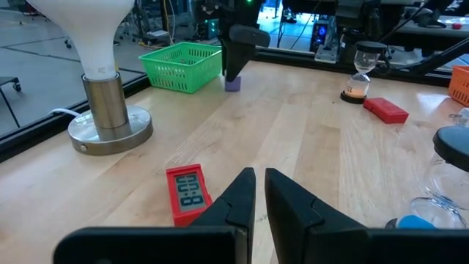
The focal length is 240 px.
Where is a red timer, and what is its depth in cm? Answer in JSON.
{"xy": [187, 195], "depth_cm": 21.1}
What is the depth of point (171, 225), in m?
0.198
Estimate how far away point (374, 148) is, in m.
0.304
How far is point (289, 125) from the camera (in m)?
0.349
